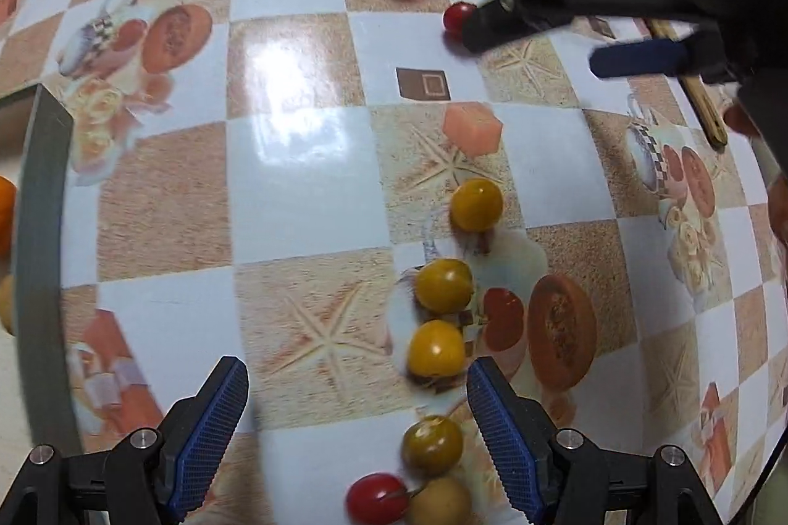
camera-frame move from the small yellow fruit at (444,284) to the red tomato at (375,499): 0.03 meters to the left, 0.08 meters down and 0.02 meters back
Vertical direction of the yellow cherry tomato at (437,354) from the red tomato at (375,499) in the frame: up
